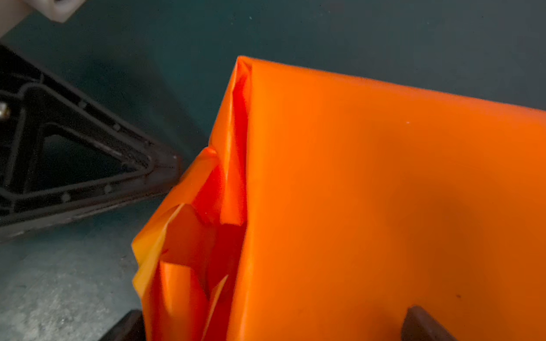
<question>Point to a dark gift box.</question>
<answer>I'd need a view that shows the dark gift box, and this one doesn't.</answer>
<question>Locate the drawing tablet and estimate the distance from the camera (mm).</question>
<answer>I don't see any drawing tablet in this image.</answer>
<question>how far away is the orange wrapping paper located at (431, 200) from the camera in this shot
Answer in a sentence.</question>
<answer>The range from the camera to the orange wrapping paper located at (431, 200) is 127 mm.</answer>
